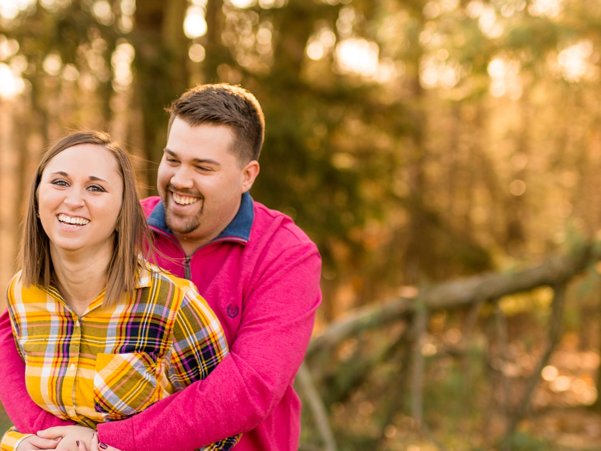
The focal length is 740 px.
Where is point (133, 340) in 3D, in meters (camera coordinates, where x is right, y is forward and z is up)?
(-0.45, 2.02, -0.31)

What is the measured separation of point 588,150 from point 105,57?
46.6ft

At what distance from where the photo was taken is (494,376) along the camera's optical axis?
6591mm

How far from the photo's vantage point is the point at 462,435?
644 centimetres

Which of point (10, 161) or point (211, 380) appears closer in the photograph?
point (211, 380)

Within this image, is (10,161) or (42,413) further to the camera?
(10,161)

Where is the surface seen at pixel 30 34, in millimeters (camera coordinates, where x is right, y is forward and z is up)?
(-2683, 7333, 1905)

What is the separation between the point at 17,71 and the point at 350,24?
429 cm

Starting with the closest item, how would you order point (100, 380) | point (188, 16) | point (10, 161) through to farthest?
point (100, 380), point (188, 16), point (10, 161)

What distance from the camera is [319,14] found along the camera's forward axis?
348 inches

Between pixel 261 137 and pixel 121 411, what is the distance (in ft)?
3.19

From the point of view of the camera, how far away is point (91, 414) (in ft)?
6.57

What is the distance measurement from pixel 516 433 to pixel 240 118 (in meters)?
5.31

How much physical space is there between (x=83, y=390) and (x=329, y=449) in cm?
318

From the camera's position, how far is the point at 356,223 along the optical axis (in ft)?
30.1

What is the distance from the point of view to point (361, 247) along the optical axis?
10.0 meters

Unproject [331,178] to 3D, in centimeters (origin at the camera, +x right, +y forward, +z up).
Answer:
(38, 888, 57)

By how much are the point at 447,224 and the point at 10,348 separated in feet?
28.7

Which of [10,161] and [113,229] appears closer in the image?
[113,229]

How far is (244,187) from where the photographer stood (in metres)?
2.35

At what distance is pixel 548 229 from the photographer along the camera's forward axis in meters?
21.6

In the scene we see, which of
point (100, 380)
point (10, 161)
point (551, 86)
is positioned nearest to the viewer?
point (100, 380)

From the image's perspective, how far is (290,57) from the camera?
9.15 meters
